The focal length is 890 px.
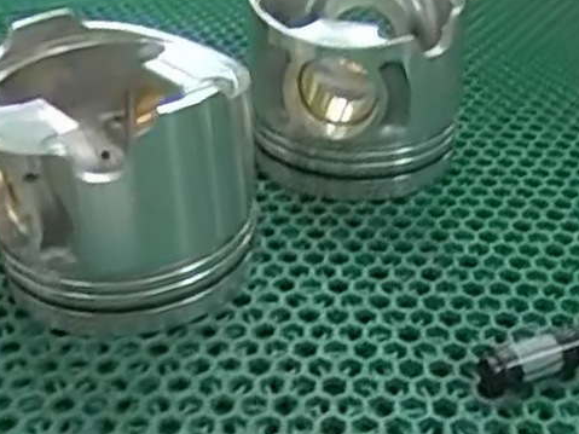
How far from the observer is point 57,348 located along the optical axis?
36.2 centimetres

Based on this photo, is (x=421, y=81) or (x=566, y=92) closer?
(x=421, y=81)

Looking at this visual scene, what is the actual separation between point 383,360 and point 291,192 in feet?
0.410

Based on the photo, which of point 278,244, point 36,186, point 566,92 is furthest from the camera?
point 566,92

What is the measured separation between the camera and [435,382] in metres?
0.341

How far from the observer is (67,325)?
36.6 cm

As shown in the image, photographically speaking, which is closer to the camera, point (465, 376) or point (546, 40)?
point (465, 376)

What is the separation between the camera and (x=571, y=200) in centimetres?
44.4

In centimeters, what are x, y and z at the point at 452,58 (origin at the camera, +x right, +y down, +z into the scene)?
(7.8, -7.6, 42.1)

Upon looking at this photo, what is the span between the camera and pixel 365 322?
14.59 inches

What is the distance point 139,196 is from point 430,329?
0.427 ft

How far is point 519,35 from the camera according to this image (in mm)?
620

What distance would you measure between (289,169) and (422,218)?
72 mm

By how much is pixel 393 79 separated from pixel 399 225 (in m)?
0.070

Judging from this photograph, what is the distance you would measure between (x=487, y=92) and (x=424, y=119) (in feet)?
0.412

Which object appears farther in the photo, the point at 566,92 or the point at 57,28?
the point at 566,92

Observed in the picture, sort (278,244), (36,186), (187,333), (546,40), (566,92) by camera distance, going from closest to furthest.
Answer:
(36,186)
(187,333)
(278,244)
(566,92)
(546,40)

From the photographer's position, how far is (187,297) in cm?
36.3

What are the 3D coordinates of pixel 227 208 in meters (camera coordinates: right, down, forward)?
(-0.025, -0.003, 0.359)

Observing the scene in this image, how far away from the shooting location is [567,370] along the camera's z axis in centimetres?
34.3

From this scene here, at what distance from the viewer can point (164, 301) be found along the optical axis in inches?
14.20

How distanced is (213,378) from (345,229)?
112mm

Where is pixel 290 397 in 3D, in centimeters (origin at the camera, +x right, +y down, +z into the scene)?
(0.1, 6.8, 33.7)
